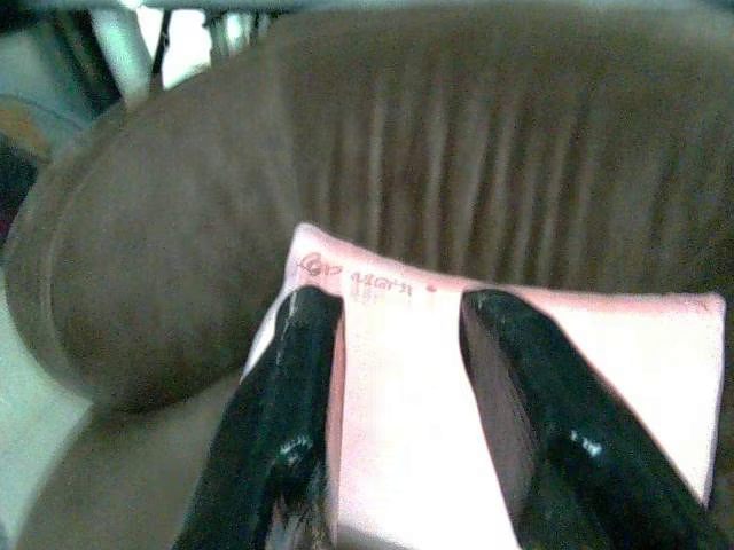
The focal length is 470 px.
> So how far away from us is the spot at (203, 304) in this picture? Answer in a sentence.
I'd say 0.495m.
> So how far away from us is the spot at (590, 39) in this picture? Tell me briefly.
0.390m.
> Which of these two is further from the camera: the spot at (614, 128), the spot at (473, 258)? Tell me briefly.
Farther: the spot at (473, 258)
